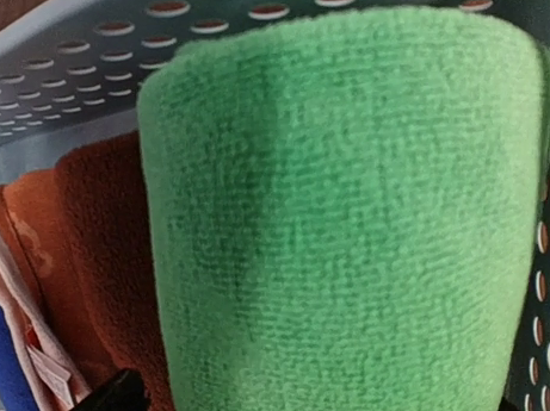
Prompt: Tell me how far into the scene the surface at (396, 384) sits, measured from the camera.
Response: ~0.054 m.

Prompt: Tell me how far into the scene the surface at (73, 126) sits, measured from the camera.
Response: ~0.171 m.

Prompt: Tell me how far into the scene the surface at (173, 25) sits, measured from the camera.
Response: ~0.081 m.

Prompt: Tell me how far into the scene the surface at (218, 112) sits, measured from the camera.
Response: ~0.054 m.

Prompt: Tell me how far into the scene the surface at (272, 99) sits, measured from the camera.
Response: ~0.050 m.

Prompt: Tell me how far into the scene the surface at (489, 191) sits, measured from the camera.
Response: ~0.050 m.

